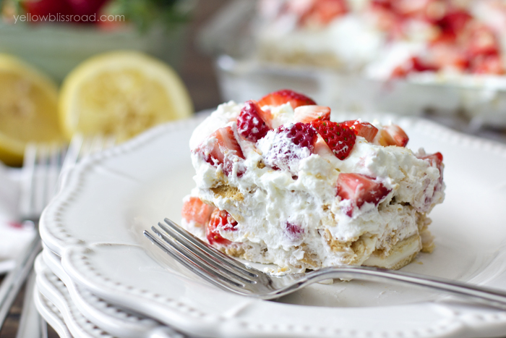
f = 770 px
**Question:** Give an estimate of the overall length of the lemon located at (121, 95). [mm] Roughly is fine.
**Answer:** 74

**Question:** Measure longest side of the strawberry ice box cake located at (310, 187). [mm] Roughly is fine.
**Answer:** 82

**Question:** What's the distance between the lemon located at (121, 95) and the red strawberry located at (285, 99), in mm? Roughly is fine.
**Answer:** 184

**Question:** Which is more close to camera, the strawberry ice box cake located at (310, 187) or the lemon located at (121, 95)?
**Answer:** strawberry ice box cake

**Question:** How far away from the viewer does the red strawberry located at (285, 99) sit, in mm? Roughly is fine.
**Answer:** 284

